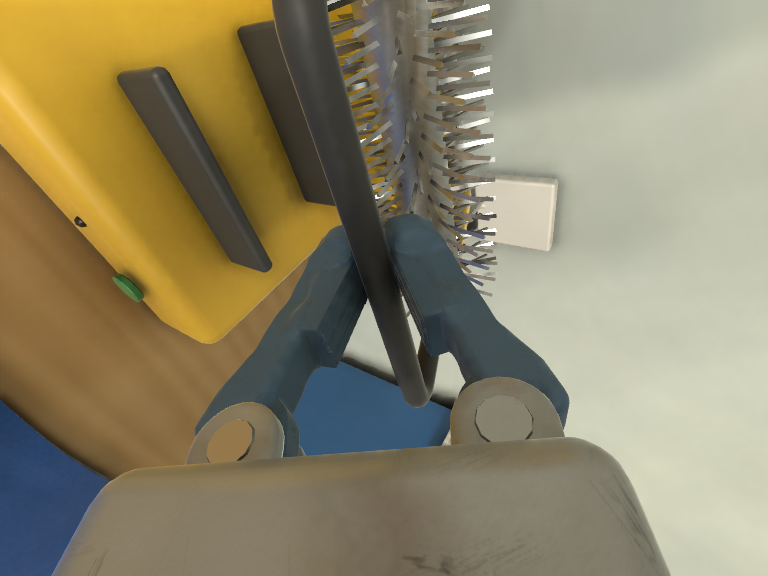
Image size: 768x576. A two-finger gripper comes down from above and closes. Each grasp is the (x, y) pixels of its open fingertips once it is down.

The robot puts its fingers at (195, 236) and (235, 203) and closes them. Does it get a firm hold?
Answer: Yes

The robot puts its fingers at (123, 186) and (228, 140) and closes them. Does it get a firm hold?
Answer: Yes

